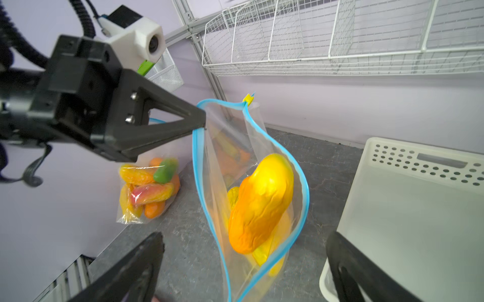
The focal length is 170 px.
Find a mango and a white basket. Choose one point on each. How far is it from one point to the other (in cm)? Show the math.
Mango: at (261, 204), depth ≈ 16.9 cm
White basket: at (424, 162), depth ≈ 33.8 cm
Offset in the image plane ≈ 34.5 cm
Depth offset = 33.8 - 16.9 = 16.9 cm
Total distance = √(offset in the image plane² + depth offset²) = √(34.5² + 16.9²) = 38.4 cm
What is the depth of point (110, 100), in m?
0.136
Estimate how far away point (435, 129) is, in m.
0.372
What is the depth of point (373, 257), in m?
0.318
